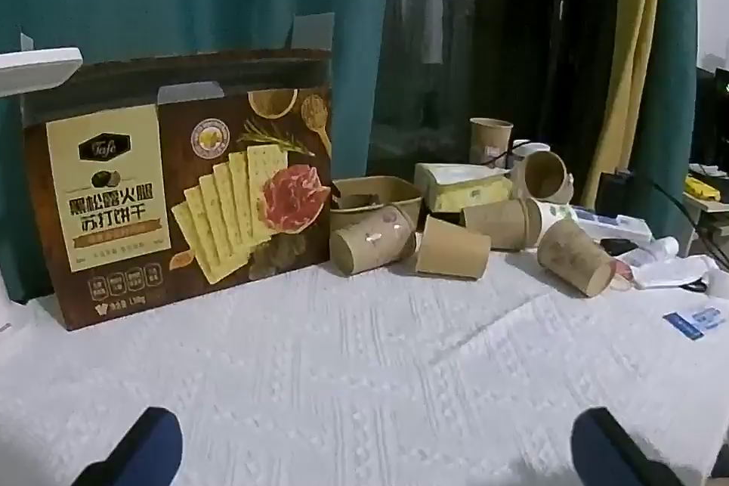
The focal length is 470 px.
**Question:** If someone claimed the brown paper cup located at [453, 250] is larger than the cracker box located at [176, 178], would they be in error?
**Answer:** Yes.

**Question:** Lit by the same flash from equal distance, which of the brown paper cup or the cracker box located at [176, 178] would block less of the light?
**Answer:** The brown paper cup.

